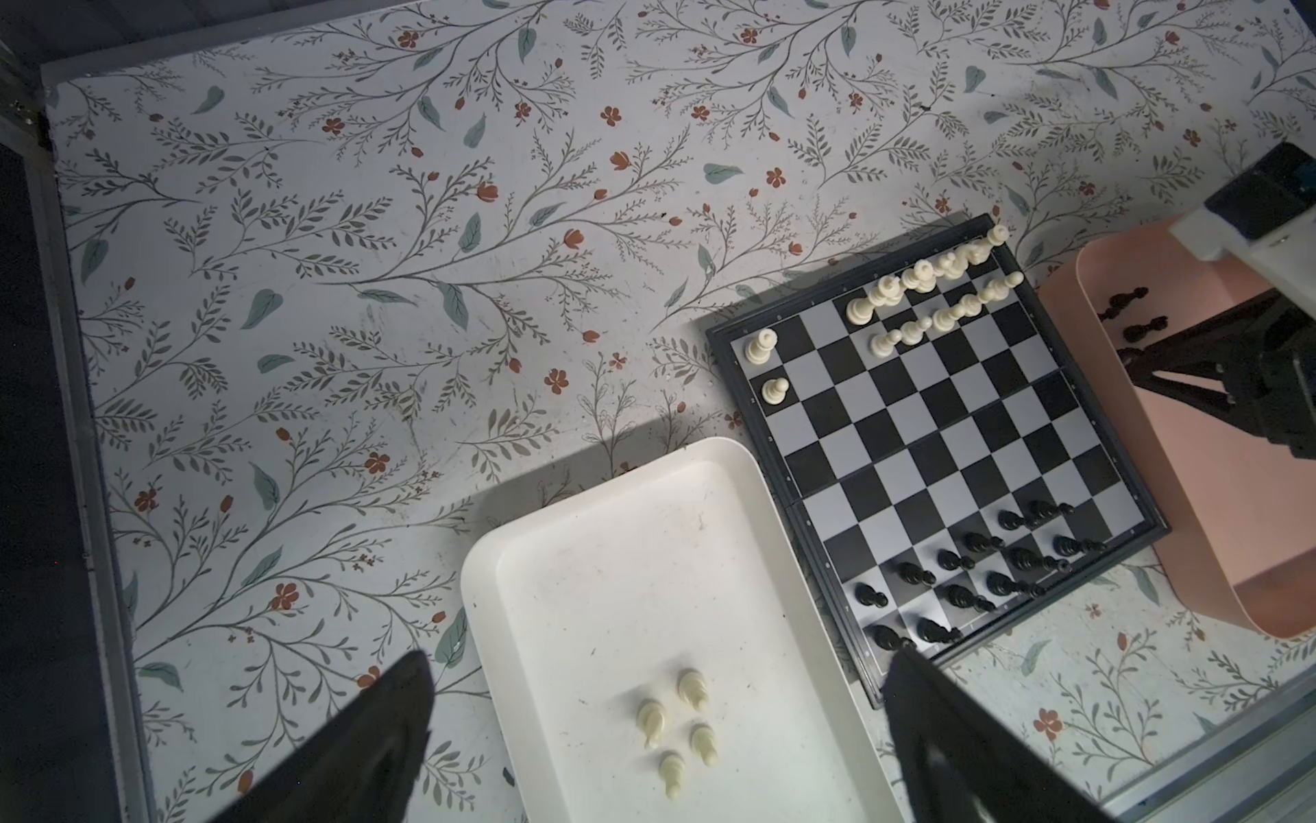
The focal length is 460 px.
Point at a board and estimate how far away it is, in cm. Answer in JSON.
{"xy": [929, 438], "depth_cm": 32.0}
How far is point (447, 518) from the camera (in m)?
0.304
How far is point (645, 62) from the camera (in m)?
0.390
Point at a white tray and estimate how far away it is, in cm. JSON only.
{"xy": [646, 581], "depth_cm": 30.3}
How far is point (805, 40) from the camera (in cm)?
40.8
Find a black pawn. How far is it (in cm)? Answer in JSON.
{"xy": [911, 573], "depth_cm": 29.8}
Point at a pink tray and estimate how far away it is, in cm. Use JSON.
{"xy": [1195, 455], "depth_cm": 35.3}
